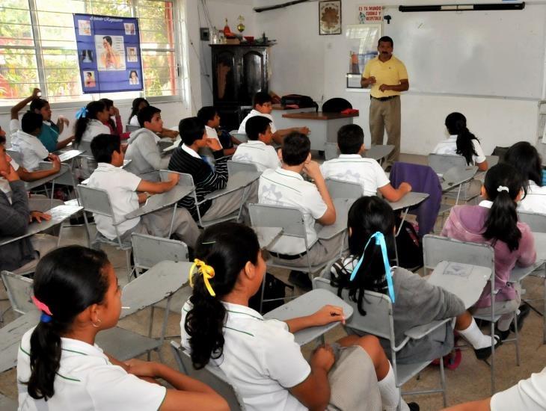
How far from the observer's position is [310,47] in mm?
8758

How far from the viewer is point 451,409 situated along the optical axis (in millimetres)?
1040

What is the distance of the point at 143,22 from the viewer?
8.25m

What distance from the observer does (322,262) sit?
2.85 metres

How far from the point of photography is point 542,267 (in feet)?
8.72

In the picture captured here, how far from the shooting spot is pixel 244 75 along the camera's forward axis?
8758 mm

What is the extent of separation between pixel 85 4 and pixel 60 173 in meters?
4.45

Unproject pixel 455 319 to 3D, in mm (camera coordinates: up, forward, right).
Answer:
(-462, 2131, 741)

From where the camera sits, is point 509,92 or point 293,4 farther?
point 293,4

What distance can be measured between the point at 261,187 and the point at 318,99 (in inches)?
245

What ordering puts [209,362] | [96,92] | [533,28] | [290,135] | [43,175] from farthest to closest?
[96,92] > [533,28] > [43,175] > [290,135] > [209,362]

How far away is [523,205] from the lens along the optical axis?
288cm

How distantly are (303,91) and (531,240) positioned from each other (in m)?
7.18

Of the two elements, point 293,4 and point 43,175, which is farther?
point 293,4

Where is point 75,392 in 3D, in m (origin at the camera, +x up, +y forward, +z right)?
(-0.42, 1.17, -0.44)

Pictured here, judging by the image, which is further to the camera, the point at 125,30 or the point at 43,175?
the point at 125,30

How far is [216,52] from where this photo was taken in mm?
8695

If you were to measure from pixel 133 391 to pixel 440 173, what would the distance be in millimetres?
3516

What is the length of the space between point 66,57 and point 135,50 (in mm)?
1084

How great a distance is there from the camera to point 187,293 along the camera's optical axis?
116 inches

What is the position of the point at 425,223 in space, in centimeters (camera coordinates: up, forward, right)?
(-12, 369, 107)

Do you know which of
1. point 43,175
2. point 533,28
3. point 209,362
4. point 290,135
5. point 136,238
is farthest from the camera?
point 533,28

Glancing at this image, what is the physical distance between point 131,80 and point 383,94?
3853 millimetres
